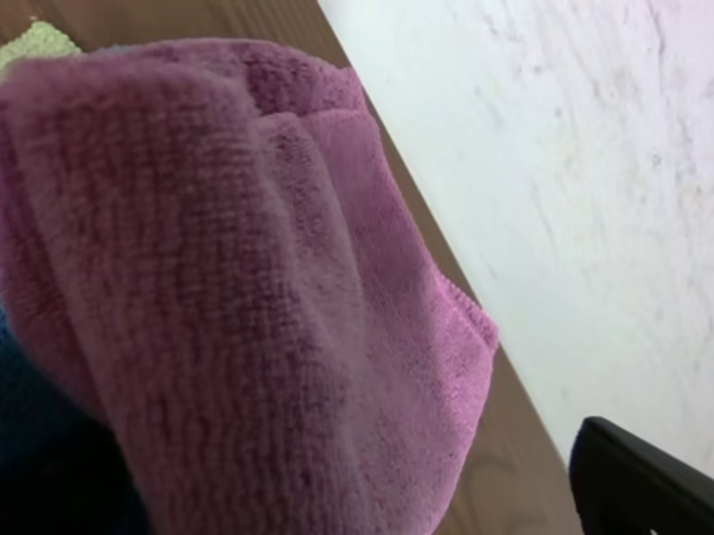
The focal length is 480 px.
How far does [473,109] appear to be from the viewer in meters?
0.309

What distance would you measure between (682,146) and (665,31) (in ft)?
0.221

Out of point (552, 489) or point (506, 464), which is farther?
point (552, 489)

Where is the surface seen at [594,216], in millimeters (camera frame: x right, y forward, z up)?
(161, 331, 35)

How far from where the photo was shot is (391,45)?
0.297 meters

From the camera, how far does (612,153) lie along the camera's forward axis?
0.966 ft

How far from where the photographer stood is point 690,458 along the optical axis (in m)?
0.476

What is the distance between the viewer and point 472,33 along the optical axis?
0.908ft

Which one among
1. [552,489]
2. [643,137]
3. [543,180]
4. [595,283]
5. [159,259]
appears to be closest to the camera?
[159,259]

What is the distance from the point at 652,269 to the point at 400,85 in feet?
0.711

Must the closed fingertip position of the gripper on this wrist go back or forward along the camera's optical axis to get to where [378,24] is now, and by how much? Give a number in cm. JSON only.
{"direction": "forward", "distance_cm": 19.6}

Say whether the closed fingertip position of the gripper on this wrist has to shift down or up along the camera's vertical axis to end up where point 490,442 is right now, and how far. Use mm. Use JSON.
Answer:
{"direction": "down", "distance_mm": 114}

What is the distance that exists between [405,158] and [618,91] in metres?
0.138

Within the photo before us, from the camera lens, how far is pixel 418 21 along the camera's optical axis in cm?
28.3

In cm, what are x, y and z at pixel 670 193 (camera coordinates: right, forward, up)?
(19.1, 29.8, 4.5)

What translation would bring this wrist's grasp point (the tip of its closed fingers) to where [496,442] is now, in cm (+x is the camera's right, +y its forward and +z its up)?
(12.3, 32.4, -11.7)

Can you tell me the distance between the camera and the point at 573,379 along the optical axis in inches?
18.32

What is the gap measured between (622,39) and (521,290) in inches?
8.20

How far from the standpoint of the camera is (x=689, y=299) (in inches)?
13.63

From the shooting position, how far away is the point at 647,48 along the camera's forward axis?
0.249 metres

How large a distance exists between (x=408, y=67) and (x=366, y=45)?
0.029 metres

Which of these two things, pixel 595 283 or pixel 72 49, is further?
pixel 595 283

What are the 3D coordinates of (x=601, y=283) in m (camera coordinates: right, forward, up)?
(0.185, 0.368, -0.012)

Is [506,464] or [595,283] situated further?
[506,464]

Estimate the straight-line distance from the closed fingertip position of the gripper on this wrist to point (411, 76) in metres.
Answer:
0.266

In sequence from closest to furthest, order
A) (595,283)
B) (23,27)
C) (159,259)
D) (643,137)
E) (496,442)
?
(159,259), (23,27), (643,137), (595,283), (496,442)
